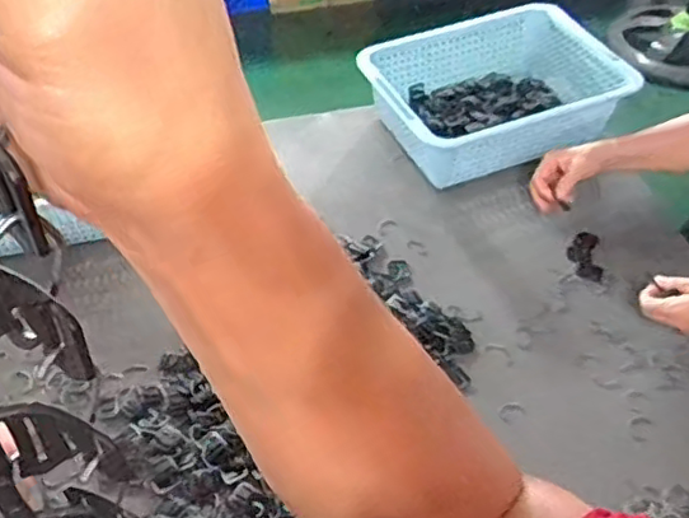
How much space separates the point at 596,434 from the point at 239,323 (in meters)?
0.842

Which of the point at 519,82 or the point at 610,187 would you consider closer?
the point at 610,187

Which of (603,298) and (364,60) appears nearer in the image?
(603,298)

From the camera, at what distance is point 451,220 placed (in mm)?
1173

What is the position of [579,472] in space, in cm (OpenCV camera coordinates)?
(28.4, 26.0, 90.2)

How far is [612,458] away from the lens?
0.906 meters

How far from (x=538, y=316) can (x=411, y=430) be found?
83.8 centimetres

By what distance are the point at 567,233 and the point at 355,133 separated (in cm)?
41.5

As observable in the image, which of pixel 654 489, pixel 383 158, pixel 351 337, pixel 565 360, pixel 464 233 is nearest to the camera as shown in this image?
pixel 351 337

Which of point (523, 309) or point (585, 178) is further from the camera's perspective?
point (585, 178)

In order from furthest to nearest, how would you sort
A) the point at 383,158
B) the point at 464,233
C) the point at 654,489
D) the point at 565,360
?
the point at 383,158 → the point at 464,233 → the point at 565,360 → the point at 654,489

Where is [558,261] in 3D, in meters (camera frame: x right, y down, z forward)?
(0.314, 0.005, 1.115)

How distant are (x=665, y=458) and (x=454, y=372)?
0.883 feet

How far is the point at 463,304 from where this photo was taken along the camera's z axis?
105.6cm

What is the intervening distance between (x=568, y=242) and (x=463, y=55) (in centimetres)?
43.3

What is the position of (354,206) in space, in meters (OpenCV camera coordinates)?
(0.014, -0.082, 1.179)

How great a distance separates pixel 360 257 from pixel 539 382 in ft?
1.019

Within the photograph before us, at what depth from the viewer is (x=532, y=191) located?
1.159 m

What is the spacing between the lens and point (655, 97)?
2.464 m

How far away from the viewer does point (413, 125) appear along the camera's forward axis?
1159 millimetres

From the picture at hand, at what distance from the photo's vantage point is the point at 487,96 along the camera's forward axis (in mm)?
1365

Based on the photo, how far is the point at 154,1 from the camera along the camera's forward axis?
0.392ft

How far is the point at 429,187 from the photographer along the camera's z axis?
1.237 metres
